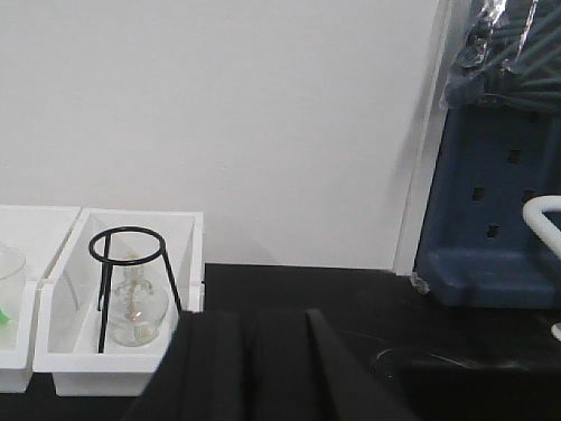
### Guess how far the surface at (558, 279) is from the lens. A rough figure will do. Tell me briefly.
About 0.78 m from the camera.

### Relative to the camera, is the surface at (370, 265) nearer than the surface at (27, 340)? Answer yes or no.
No.

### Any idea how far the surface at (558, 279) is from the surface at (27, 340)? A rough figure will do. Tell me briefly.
About 0.66 m, straight-line.

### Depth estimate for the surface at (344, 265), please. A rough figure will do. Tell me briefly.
I'd say 0.84 m.

